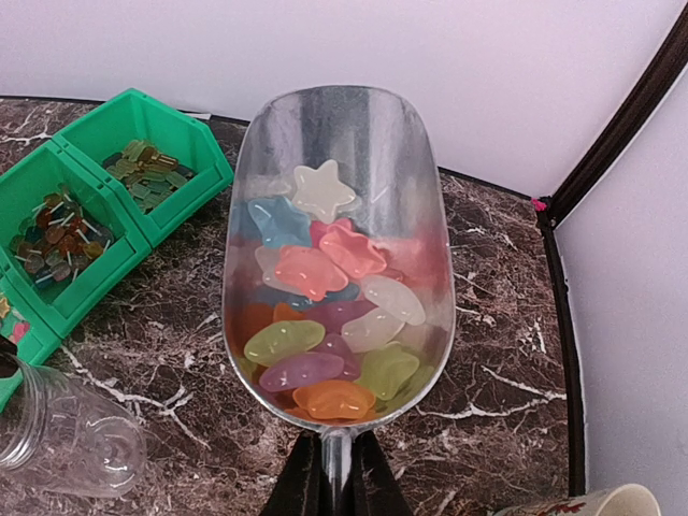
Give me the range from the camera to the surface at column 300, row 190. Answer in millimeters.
127 millimeters.

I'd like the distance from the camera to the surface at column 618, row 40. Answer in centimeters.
30.1 centimeters.

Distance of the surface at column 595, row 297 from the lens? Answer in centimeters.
41.5 centimeters.

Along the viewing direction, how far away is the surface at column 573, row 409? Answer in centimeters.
33.1 centimeters.

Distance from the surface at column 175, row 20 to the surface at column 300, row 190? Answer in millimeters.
434 millimeters.

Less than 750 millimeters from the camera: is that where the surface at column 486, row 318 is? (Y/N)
Y.

